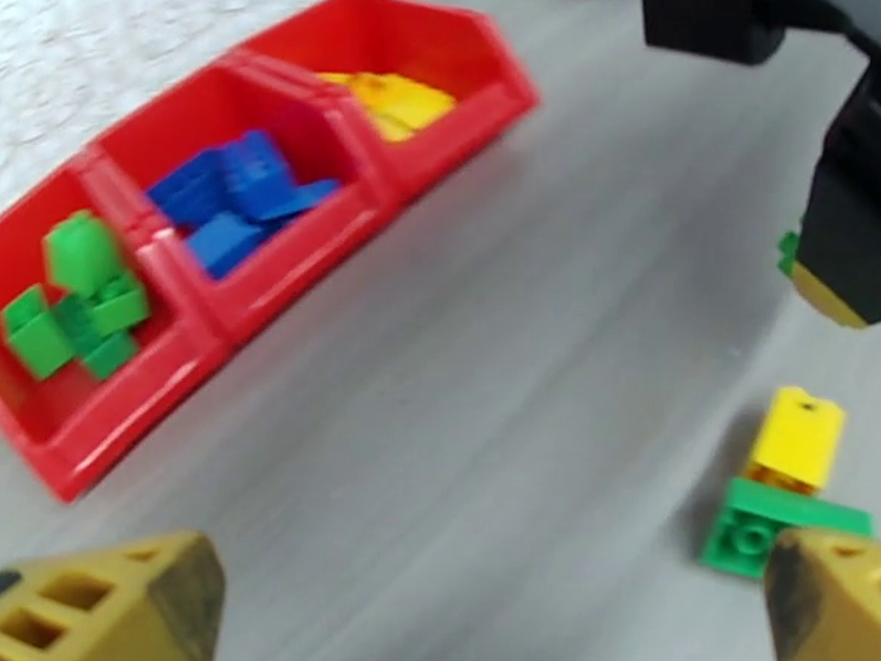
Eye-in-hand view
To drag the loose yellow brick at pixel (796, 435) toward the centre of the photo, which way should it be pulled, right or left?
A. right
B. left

B

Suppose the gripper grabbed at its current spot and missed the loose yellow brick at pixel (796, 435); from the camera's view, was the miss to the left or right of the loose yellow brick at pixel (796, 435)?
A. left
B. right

A

